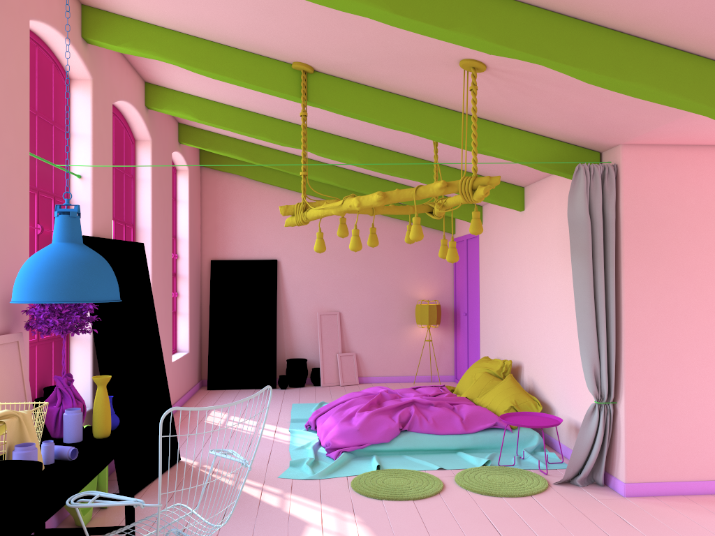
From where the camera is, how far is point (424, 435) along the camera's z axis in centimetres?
649

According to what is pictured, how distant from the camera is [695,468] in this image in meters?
5.18

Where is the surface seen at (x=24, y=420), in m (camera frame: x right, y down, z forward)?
(-1.70, 0.74, 3.16)

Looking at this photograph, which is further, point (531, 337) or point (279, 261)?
point (279, 261)

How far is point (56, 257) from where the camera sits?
10.1ft

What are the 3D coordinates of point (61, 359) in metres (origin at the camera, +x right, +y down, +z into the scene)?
(-2.52, 0.71, 5.26)

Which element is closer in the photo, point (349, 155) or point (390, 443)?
point (390, 443)

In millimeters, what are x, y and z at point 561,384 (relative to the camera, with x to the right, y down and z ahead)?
(2114, 1137, 6409)

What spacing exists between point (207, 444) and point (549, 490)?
367cm

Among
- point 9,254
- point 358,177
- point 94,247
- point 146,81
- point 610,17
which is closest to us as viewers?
point 610,17

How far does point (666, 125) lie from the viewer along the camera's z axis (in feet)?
14.9

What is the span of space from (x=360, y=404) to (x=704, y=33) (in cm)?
508

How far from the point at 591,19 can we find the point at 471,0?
66cm

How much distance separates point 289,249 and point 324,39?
21.5 ft

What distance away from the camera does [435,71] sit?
465 cm

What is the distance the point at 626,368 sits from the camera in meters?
5.15

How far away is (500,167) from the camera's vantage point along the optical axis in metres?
6.86

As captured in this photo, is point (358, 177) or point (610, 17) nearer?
point (610, 17)

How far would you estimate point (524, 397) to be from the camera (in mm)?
6797

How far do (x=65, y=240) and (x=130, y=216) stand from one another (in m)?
4.37

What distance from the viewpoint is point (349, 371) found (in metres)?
10.8

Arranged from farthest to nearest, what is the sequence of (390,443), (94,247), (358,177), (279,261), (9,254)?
1. (279,261)
2. (358,177)
3. (390,443)
4. (94,247)
5. (9,254)

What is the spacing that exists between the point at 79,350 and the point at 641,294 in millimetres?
4825
